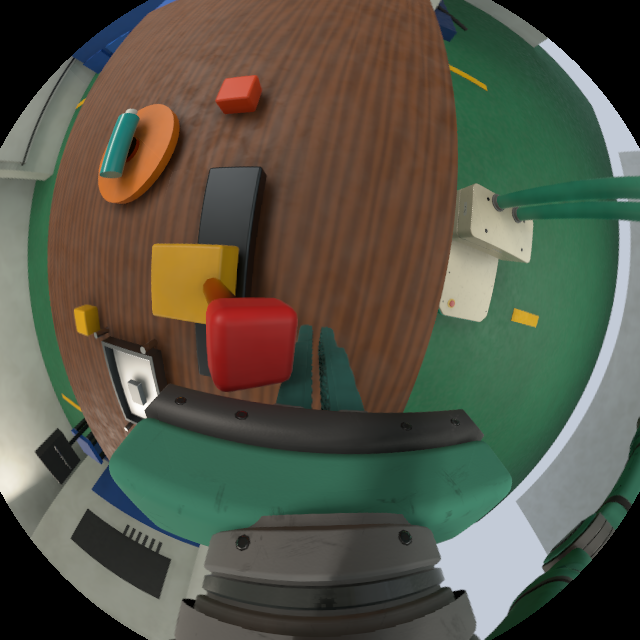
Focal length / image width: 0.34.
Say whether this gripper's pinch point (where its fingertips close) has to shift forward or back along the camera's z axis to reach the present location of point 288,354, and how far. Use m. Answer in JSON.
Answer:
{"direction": "back", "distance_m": 0.119}

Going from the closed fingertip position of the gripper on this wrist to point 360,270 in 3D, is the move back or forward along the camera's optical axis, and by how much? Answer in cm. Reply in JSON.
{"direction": "forward", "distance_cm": 6.5}

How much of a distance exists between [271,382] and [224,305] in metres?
0.04

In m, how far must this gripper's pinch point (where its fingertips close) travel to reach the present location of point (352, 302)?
0.10

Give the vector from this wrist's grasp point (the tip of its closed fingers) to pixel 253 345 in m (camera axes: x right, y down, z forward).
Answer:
(-0.020, -0.008, -0.130)

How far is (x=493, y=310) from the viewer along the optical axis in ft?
3.92

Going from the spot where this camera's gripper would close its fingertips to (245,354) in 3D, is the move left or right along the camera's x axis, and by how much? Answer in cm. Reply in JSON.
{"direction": "left", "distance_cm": 2.3}

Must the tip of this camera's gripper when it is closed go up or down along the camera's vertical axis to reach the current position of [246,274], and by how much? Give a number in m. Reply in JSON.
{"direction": "up", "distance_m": 0.070}

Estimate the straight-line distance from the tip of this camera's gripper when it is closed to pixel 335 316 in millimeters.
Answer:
89

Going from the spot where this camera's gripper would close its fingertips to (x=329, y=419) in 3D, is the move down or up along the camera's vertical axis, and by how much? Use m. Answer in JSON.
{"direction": "down", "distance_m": 0.018}

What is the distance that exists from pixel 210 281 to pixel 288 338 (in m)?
0.12

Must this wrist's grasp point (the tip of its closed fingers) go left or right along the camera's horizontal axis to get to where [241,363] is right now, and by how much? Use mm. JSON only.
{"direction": "left", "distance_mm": 25}

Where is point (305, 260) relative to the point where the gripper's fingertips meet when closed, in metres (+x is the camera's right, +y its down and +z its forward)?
(-0.014, -0.092, 0.060)

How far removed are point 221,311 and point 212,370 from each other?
0.080 ft

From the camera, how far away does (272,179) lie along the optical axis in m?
0.23

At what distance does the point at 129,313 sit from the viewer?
27.7 cm

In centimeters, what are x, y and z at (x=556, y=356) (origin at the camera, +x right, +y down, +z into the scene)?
(264.4, 40.8, 138.3)

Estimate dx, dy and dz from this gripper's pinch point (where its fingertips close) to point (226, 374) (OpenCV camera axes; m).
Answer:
(-0.031, 0.003, -0.133)

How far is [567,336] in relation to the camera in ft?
4.33

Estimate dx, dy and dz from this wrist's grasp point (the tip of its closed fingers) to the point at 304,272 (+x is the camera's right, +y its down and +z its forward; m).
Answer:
(-0.015, -0.077, 0.064)
